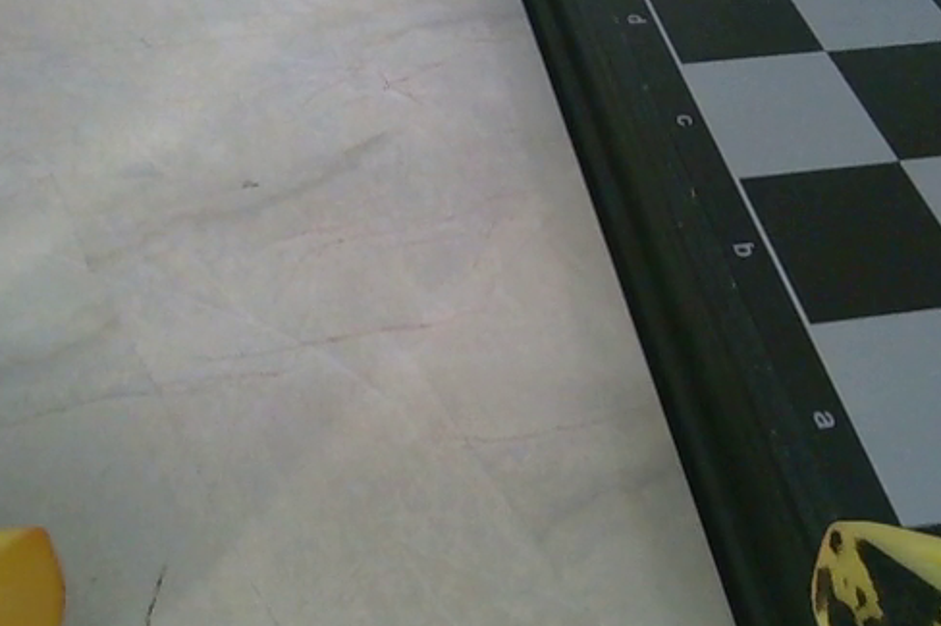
How far is the chessboard at (822, 104) from where the picture was taken in inches? Number only. -> 7.4
Tell me whether the chessboard at (822, 104) is above or below the gripper axis in the wrist view, and how far. In inches, please. Number only. Use signs: + is up. -> +1.1
Is the target, the chessboard at (822, 104), left or right of where the fingers are? -> right
